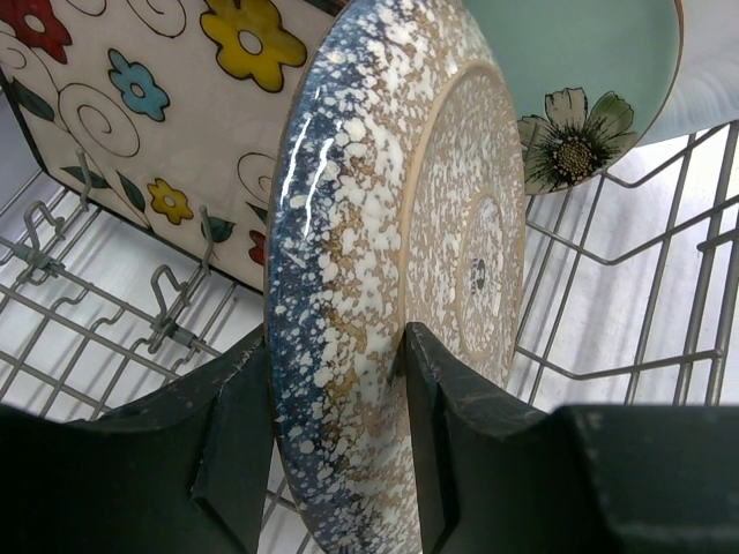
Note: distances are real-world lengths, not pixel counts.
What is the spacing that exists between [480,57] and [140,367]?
0.288 meters

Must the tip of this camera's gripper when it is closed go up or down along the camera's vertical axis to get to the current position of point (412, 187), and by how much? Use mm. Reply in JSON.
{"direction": "up", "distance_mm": 46}

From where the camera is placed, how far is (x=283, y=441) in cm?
12.4

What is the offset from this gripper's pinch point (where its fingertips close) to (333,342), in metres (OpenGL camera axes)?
(-0.002, 0.000, 0.028)

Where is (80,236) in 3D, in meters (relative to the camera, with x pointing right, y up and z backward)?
(-0.209, 0.034, -0.334)

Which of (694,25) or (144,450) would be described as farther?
(694,25)

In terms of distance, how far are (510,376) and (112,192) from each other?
0.333 metres

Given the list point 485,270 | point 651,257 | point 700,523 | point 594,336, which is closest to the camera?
point 700,523

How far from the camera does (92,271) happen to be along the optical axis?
13.00 inches

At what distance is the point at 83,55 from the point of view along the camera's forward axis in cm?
22.7

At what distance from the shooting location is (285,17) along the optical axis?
0.552 feet

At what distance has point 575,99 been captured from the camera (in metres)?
0.325

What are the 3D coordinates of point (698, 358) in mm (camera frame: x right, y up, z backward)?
(186, -42, -246)

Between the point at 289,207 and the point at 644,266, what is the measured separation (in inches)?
16.98

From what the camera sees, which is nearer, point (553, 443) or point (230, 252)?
point (553, 443)

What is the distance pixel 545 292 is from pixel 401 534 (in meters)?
0.297

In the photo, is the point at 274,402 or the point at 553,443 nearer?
the point at 553,443

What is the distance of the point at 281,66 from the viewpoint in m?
0.188

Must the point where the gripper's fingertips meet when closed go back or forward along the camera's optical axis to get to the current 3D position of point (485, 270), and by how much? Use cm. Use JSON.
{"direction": "forward", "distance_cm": 8.0}

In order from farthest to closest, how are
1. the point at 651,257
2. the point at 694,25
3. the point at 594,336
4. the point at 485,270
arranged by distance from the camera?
the point at 651,257
the point at 594,336
the point at 694,25
the point at 485,270

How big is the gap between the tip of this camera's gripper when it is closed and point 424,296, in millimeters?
32

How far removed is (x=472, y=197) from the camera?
20.3 cm

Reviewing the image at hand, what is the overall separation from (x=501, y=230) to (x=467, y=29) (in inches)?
4.27

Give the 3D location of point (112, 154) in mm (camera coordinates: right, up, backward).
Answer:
(-155, 79, -280)

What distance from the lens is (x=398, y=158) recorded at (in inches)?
5.22

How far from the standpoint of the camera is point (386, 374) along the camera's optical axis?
13.9 centimetres

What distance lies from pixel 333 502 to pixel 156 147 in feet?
0.716
